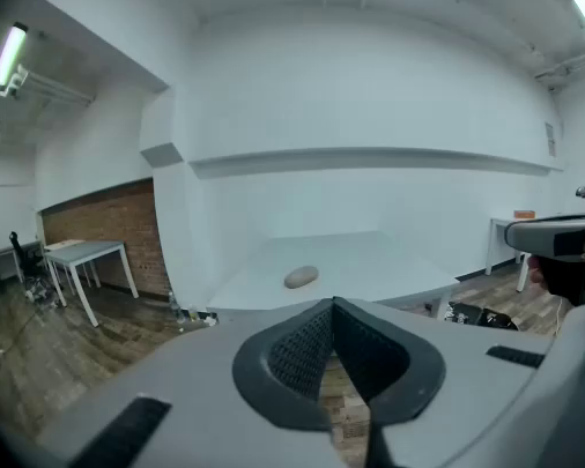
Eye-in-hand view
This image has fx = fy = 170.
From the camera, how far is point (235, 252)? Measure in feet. Around 5.8 feet.
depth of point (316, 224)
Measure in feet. Maybe 5.3 feet.
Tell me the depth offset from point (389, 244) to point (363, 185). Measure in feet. Point (363, 185) is 1.1 feet farther back.
